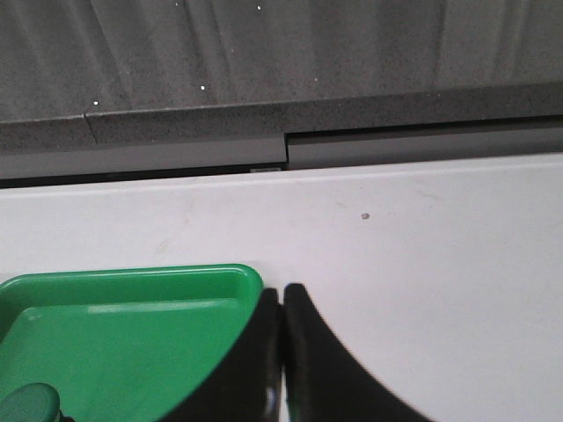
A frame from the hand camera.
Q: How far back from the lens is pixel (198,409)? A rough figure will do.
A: About 6 cm.
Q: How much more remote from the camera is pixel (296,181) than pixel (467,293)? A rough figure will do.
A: That's about 15 cm.
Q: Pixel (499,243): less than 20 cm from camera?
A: No
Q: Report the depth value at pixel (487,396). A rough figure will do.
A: Roughly 31 cm.
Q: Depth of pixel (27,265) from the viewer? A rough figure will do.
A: 46 cm, roughly.
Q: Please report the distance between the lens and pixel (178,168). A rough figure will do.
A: It's 56 cm away.
